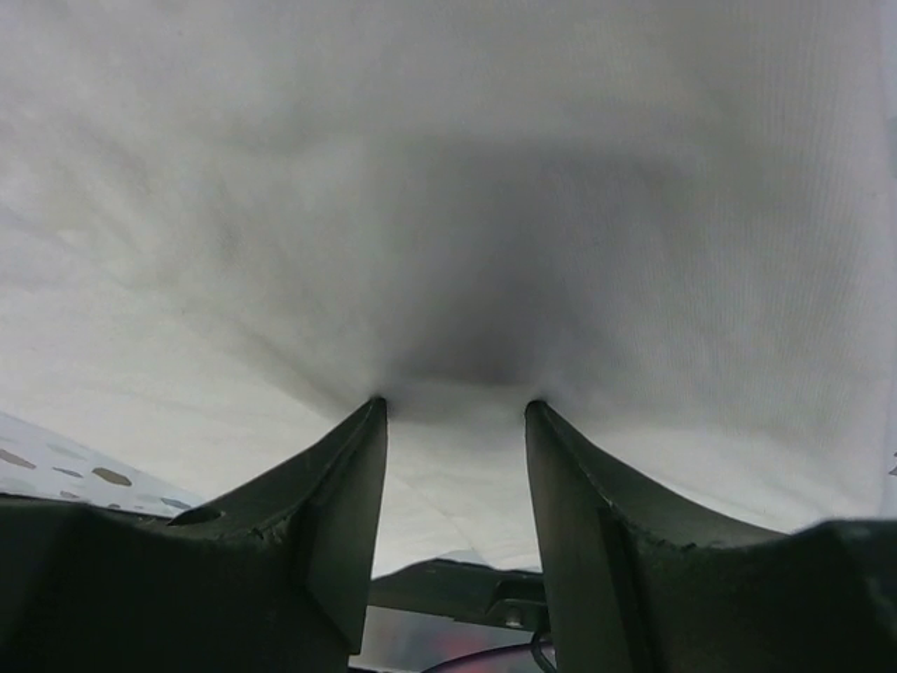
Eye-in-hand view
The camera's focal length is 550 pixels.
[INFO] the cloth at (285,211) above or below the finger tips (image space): Above
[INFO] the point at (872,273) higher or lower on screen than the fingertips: Higher
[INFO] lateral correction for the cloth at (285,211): Left
